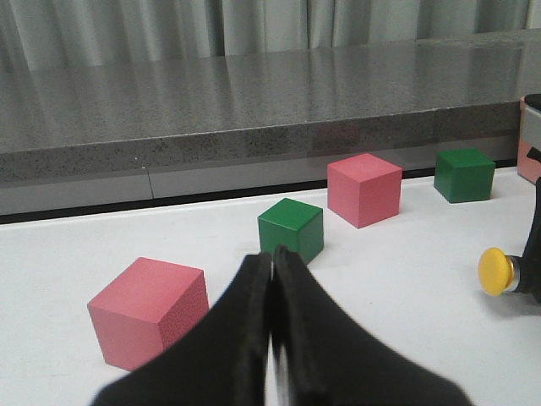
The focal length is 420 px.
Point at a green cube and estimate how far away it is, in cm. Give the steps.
Location: (292, 223)
Endpoints: (258, 220), (322, 237)
Apparent span = √((322 - 258)² + (237 - 220)²) = 66 px
Actual span ≈ 6.8 cm
Depth = focal length × actual span / apparent span = 420 × 6.8 / 66 = 43.3 cm
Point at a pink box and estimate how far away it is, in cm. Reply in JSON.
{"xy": [156, 299], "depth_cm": 29.8}
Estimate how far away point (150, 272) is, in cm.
32.6
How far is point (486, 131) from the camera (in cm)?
54.8
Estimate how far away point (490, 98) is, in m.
0.55
